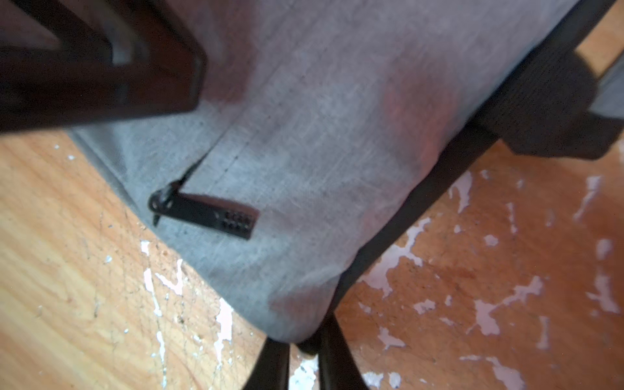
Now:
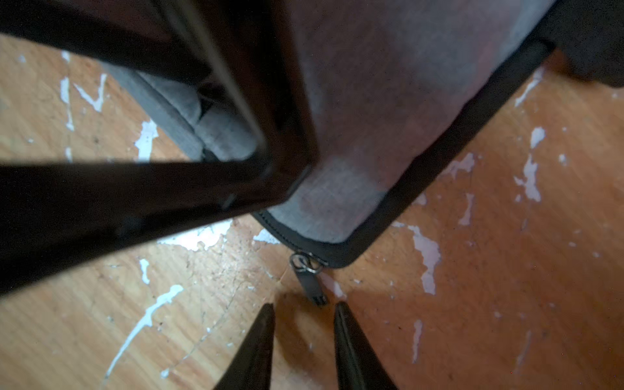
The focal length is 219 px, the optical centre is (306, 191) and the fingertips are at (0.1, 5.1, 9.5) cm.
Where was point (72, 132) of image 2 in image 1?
[160, 317]
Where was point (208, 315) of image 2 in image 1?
out of view
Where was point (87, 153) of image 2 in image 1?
[176, 334]
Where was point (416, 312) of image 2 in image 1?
out of view
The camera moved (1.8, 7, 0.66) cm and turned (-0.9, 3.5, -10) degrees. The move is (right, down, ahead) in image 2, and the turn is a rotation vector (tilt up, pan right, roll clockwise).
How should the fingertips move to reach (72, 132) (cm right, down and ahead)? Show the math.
In image 1: (160, 317)
Lens distortion: small, but non-square pixels can throw off triangulation
Depth ≈ 10.2 cm
Right of the camera = (x - centre x) · depth / focal length = (72 - 306) · 10.2 / 219 = -10.9 cm
Down from the camera = (y - centre y) · depth / focal length = (132 - 191) · 10.2 / 219 = -2.7 cm
Offset = (right, down, depth) - fingertips = (-10.9, -2.7, 10.2) - (0.1, 5.1, 9.5) = (-11.0, -7.8, 0.7) cm
Between the fingers? no
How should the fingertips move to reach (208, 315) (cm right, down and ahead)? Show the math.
In image 1: out of view, so can't triangulate
Depth ≈ 10.1 cm
Right of the camera ≈ -4.5 cm
Down from the camera ≈ 5.3 cm
Offset = (right, down, depth) - fingertips = (-4.5, 5.3, 10.1) - (0.1, 5.1, 9.5) = (-4.6, 0.2, 0.6) cm
Between the fingers? maybe
